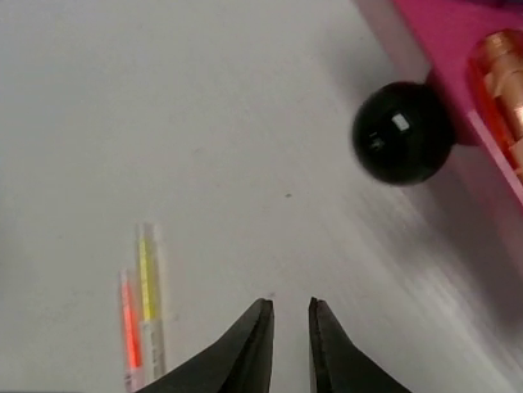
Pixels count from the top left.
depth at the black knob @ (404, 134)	142 mm
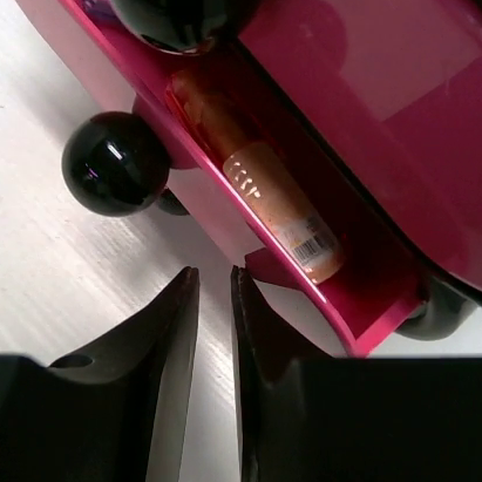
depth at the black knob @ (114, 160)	126 mm
